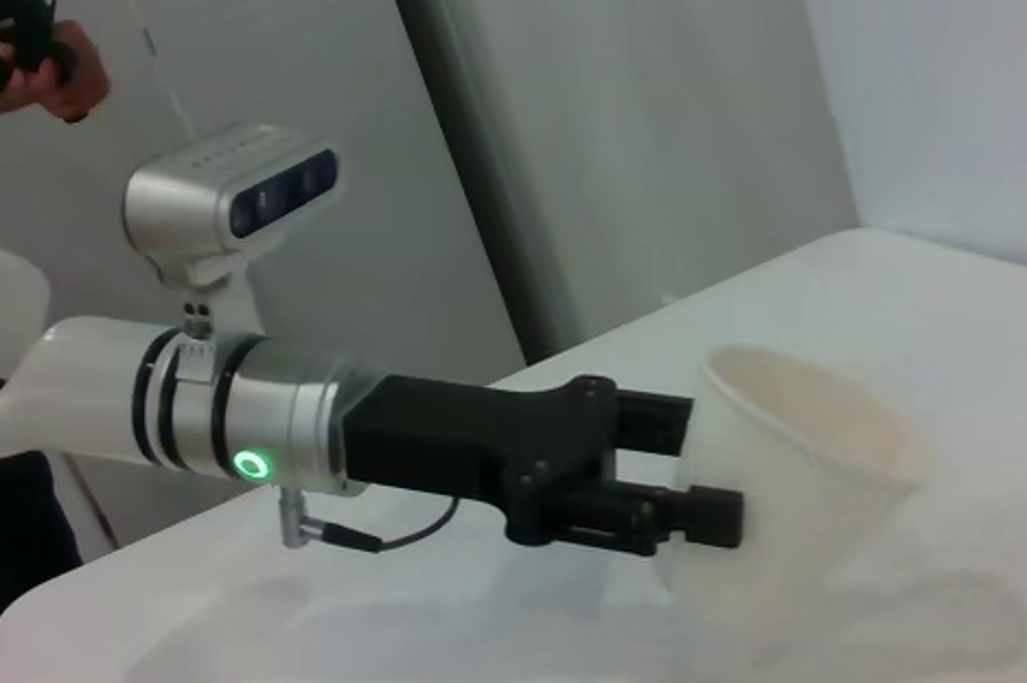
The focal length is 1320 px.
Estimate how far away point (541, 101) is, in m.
1.98
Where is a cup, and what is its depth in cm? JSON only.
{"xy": [831, 498], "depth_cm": 42.6}
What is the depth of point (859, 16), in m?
0.80
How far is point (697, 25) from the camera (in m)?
1.46
